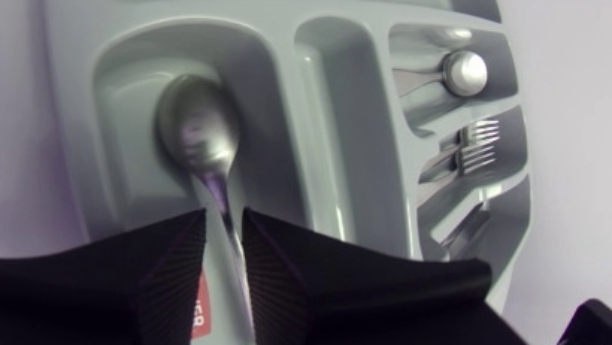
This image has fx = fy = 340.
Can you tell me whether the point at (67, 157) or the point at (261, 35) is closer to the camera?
the point at (67, 157)
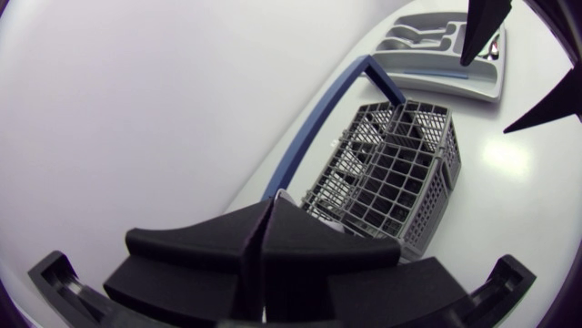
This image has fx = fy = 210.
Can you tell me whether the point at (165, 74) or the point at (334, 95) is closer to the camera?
the point at (334, 95)
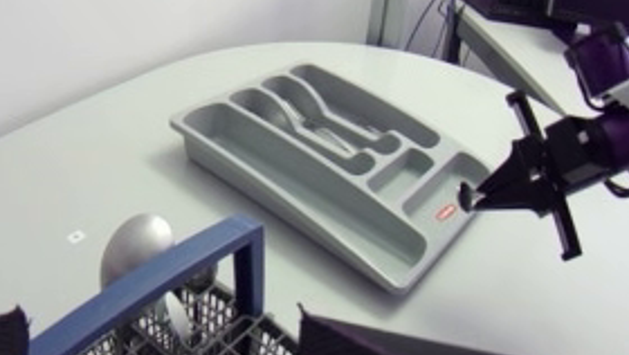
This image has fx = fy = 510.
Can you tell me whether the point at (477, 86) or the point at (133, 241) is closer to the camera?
the point at (133, 241)
